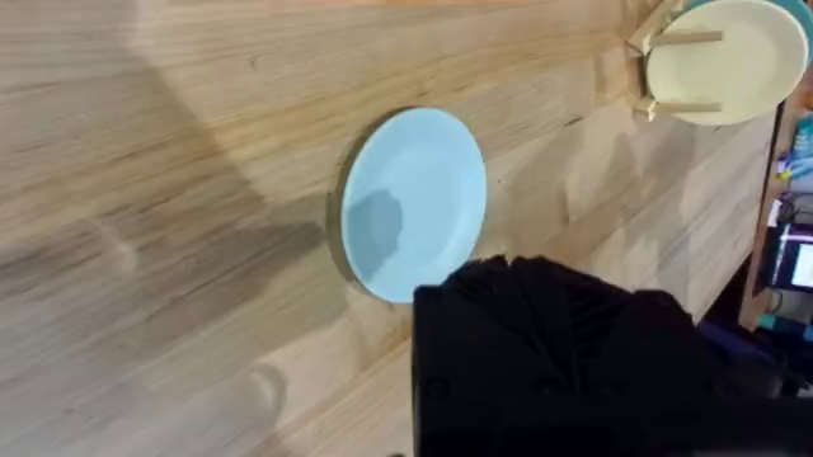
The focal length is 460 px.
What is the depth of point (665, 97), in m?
0.440
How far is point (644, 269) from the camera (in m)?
0.565
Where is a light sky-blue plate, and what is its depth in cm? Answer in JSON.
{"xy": [413, 197], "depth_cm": 26.8}
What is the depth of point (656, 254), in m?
0.583
